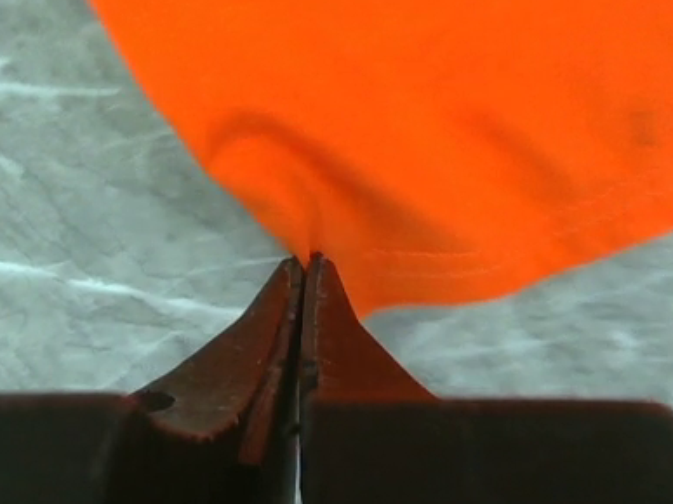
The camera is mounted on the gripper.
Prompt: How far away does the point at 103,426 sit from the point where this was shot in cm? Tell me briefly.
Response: I'd estimate 3.4 cm.

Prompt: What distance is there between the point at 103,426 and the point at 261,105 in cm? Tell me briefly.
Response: Just about 11.8 cm.

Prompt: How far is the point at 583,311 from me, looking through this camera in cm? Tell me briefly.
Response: Around 18.8 cm.

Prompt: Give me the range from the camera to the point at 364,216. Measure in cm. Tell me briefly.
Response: Around 16.1 cm.

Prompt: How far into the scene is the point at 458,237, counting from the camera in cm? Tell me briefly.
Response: Roughly 16.6 cm from the viewpoint.

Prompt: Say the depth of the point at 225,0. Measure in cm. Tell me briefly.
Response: Roughly 13.4 cm from the viewpoint.

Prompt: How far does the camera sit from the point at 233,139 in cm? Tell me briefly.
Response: That's 14.8 cm.

